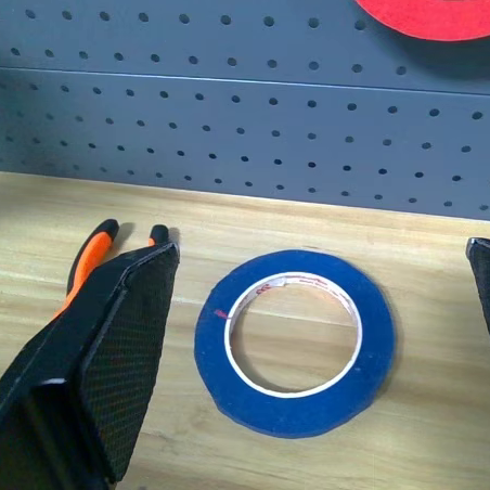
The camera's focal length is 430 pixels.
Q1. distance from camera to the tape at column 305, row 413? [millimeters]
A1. About 208 mm.

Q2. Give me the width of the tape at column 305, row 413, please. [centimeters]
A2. About 11.1 cm.

